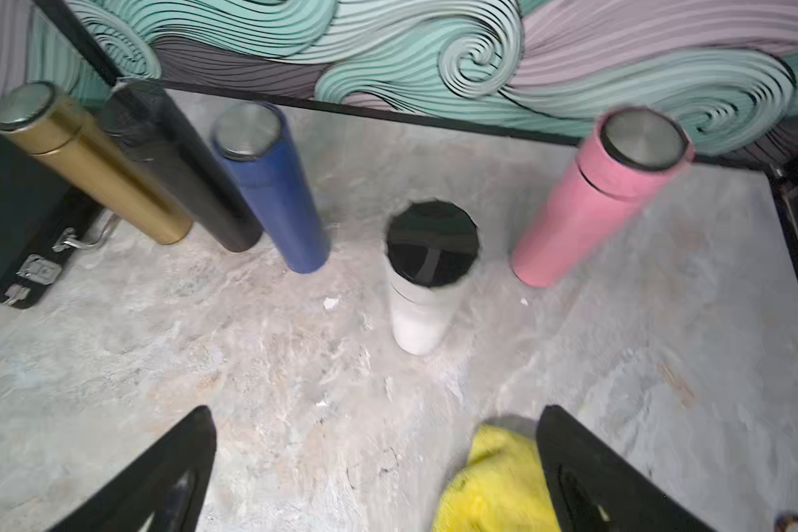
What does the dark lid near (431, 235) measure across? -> 5.7 cm
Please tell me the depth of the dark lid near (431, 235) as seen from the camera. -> 20.8 cm
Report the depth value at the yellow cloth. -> 29.8 cm
